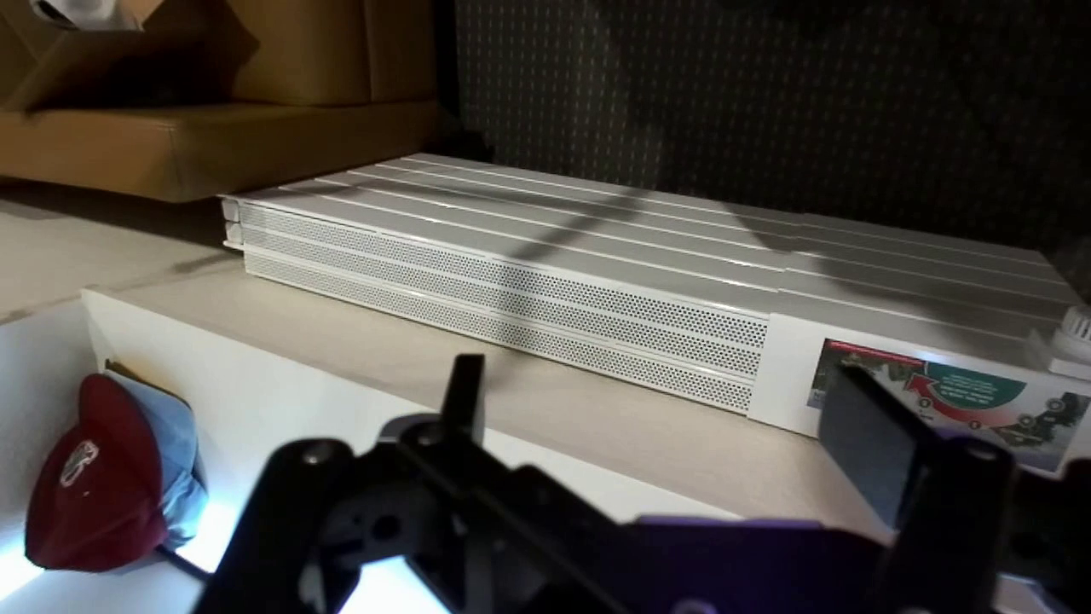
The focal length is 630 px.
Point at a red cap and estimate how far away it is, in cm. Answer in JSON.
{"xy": [99, 478], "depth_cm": 73.2}
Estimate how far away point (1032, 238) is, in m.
1.010
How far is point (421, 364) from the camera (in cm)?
67.8
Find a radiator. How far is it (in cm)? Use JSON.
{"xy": [545, 230], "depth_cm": 80.3}
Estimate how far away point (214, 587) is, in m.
0.078
